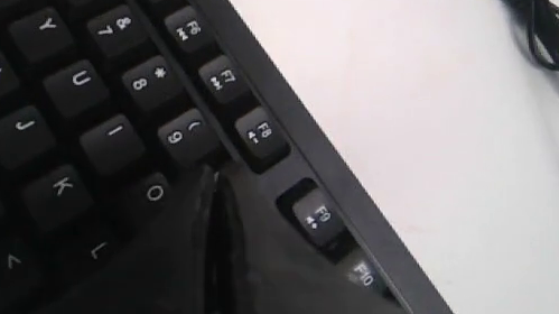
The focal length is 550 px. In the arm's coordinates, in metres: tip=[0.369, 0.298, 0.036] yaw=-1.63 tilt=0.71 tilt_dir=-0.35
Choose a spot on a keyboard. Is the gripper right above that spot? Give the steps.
Keyboard: pixel (52, 59)
Spot straight below the gripper: (183, 236)
Error right in the picture: about -0.038 m
Error up in the picture: about 0.047 m
Picture right, in the arm's axes = (cos(yaw), sin(yaw)) = (cos(-1.63), sin(-1.63)) = (-0.059, -0.998)
Picture up, in the arm's axes = (-sin(yaw), cos(yaw)) = (0.998, -0.059)
Move = error right * picture right + error up * picture up = -0.038 * (-0.059, -0.998) + 0.047 * (0.998, -0.059) = (0.049, 0.035) m
New position = tip + move = (0.369, 0.298) + (0.049, 0.035) = (0.418, 0.333) m
Length of the move = sqrt(0.049^2 + 0.035^2) = 0.060 m
Lined up (within 0.02 m)? 0.060 >= 0.02, so no
